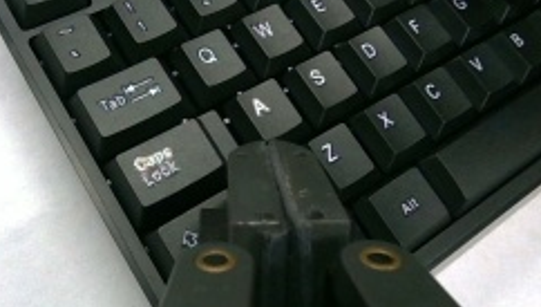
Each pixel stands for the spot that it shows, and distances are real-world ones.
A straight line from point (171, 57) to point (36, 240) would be six centimetres long.
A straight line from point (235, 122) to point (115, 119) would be three centimetres long.
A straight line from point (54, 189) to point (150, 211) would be three centimetres long.
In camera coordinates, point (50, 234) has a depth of twelve centimetres.
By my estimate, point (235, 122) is twelve centimetres from the camera.
